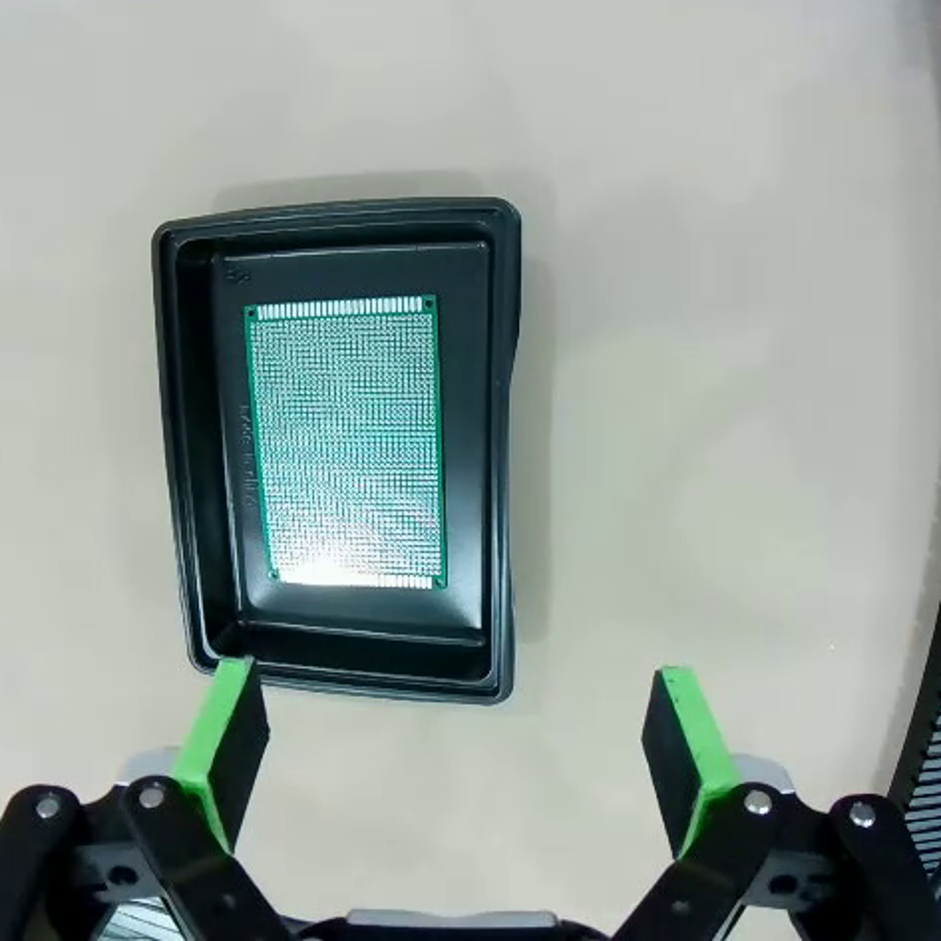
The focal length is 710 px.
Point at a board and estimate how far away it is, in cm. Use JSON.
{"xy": [343, 444], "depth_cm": 28.8}
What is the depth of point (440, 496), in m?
0.286
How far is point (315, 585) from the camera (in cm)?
30.8
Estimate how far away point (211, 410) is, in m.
0.286
